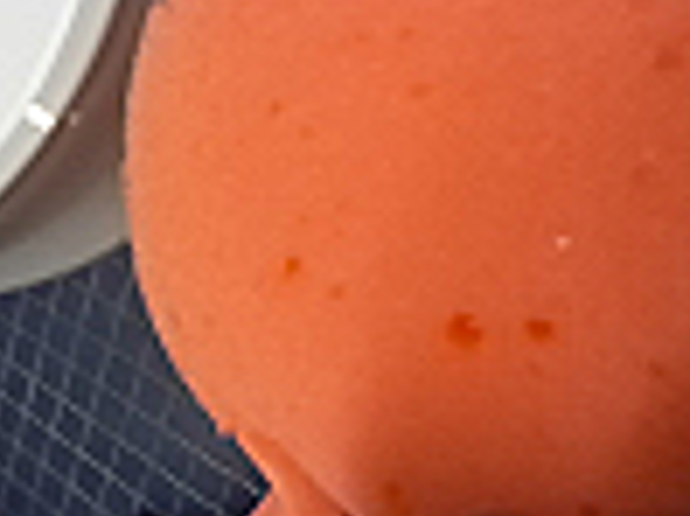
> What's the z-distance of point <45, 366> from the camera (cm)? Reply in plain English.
About 78.7 cm.
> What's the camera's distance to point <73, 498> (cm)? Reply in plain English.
78.7 cm or so.
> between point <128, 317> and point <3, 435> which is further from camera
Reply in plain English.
That's point <3, 435>.
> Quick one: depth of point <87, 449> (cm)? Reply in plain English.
Around 77.1 cm.
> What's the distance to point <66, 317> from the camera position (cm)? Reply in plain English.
Its depth is about 75.9 cm.
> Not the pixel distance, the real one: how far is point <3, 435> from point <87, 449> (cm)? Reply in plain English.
They're about 15.7 cm apart.
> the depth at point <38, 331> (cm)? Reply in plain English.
Approximately 78.3 cm.
